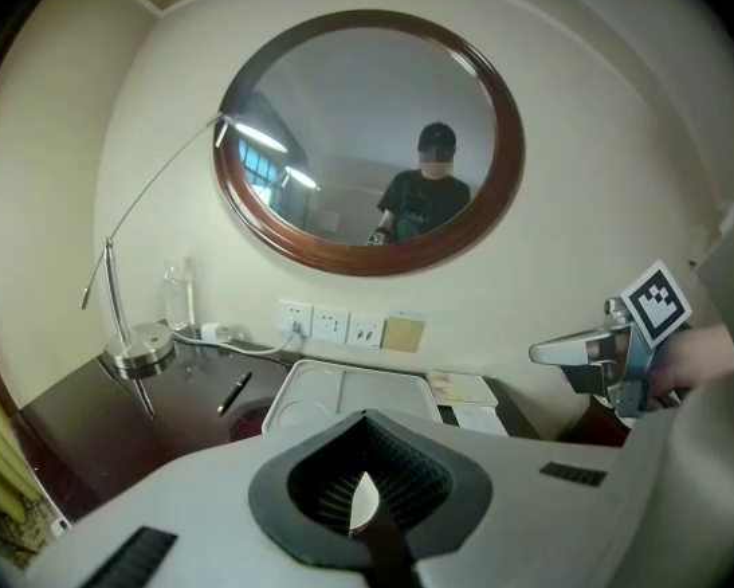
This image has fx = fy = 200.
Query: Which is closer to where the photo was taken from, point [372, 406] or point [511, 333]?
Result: Point [372, 406]
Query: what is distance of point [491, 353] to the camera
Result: 54.2 centimetres
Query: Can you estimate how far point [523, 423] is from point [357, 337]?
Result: 48.2 centimetres
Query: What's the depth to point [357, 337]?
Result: 52.5 centimetres
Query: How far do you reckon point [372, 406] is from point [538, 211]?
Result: 66.1 centimetres
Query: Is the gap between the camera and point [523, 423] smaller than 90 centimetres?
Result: Yes
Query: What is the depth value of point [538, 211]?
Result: 44.9 centimetres
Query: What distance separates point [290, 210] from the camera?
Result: 45.0 centimetres
